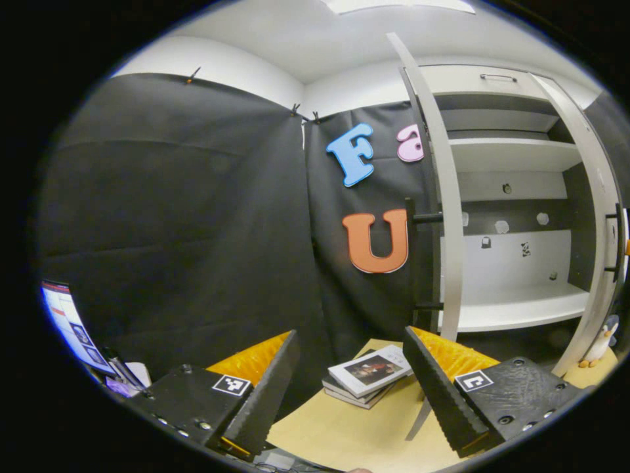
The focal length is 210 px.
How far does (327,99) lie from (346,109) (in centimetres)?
27.9

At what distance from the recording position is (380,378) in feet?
1.517

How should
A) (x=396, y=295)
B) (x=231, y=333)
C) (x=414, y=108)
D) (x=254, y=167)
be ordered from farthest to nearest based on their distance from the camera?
(x=396, y=295) > (x=254, y=167) > (x=231, y=333) > (x=414, y=108)

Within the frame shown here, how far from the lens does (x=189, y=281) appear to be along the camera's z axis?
1.916 ft

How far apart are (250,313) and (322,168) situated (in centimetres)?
83.0

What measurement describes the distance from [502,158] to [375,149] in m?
0.642

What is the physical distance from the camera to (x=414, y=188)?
2.712 feet

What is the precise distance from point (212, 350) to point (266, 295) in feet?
1.125

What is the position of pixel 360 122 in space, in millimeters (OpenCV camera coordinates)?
(209, -676, 925)

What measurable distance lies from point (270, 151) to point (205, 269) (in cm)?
60.7

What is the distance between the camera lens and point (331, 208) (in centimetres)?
101.9

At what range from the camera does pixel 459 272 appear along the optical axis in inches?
5.04

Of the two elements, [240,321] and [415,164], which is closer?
[240,321]

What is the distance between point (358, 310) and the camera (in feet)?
3.258

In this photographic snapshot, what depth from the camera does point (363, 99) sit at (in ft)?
3.278

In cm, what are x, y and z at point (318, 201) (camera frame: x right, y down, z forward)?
(1.5, -19.9, 103.8)

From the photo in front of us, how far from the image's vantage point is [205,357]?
21.94 inches

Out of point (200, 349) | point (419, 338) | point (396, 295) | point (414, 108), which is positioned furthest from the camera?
point (396, 295)

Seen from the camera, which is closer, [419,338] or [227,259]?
[419,338]

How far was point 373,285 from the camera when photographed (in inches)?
37.18

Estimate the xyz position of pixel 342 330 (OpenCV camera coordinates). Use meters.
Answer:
(0.137, 0.588, 1.050)

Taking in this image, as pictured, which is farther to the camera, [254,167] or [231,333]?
[254,167]

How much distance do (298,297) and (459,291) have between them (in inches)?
33.36
